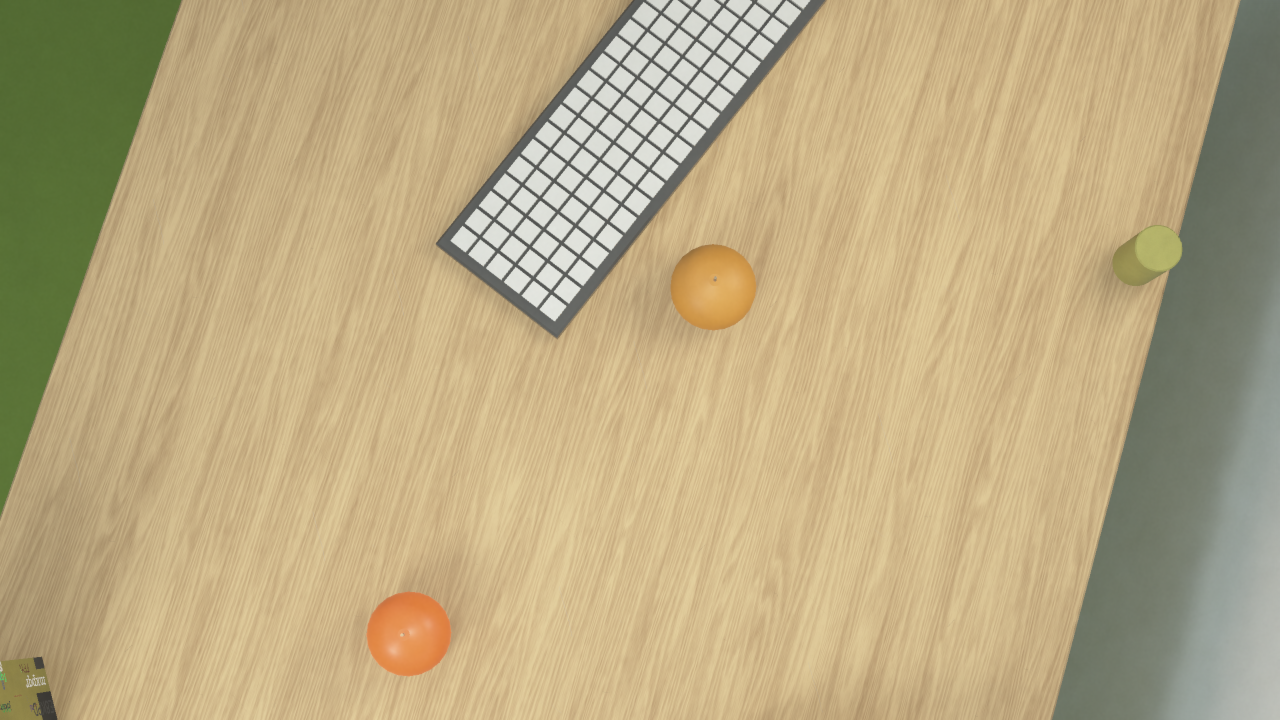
Judging by depth only, is the spot at <55, 10> nearer to the viewer than the cylinder seen at <1147, 255>?
Answer:
no
I want to know how far the spot at <738, 85> is from the camera. (Unit: m)
Answer:
1.42
Camera distance of the keyboard seen at <616, 147> (m)?
Answer:
1.42
How far away from the viewer does the spot at <598, 64> sit (m)?
Answer:
1.43
What's the depth to the spot at <819, 191> (m)?
Answer:
1.43
Work out how far the spot at <1192, 240> is from the camera's viewpoint. (Unit: m)
Answer:
1.83
Please report the distance between the lens and the spot at <4, 165>. (Unit: m)
Answer:
2.08
